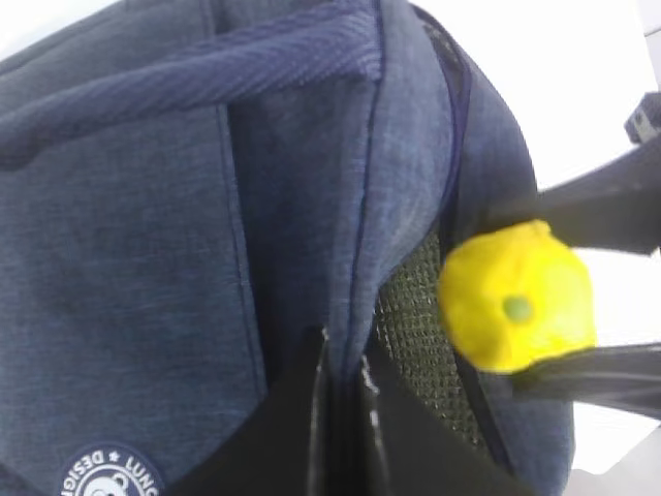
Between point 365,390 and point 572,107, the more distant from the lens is point 572,107.
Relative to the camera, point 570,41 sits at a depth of 16.2 inches.
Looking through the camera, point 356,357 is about 4.0 inches away.
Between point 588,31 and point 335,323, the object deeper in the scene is point 588,31.
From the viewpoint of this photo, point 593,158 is 16.5 inches away.
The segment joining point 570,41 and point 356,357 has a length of 15.9 inches.
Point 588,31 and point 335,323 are 17.1 inches apart.
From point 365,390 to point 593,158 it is 15.7 inches.
